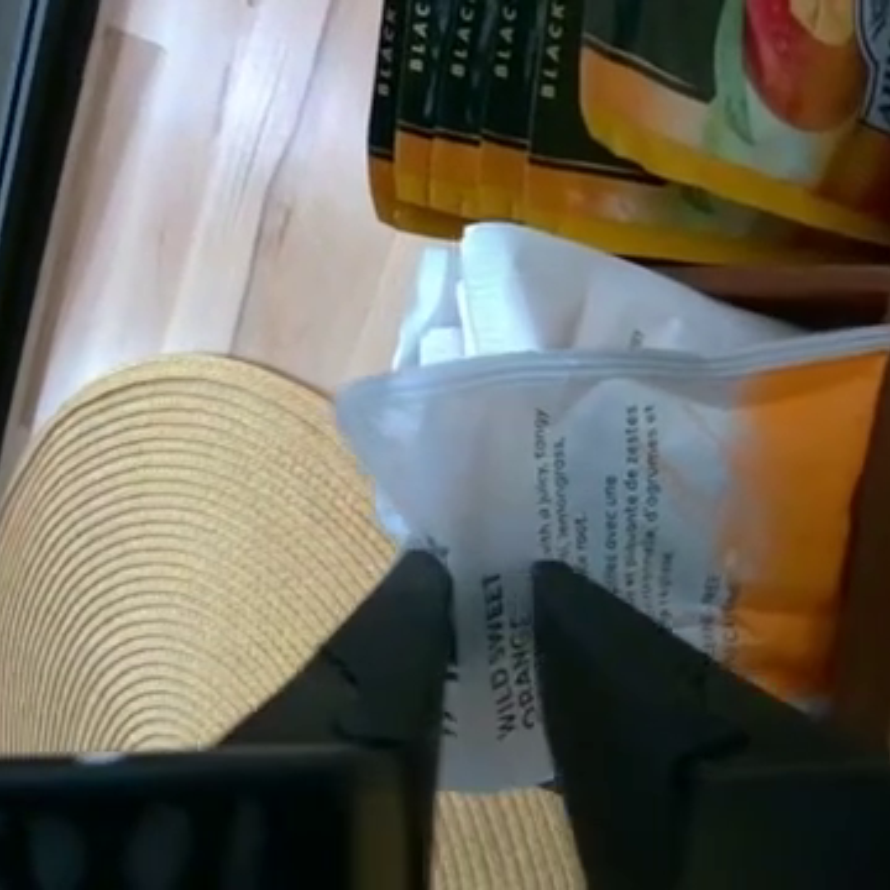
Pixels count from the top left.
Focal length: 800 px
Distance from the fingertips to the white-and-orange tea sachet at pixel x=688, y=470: 3.0 cm.
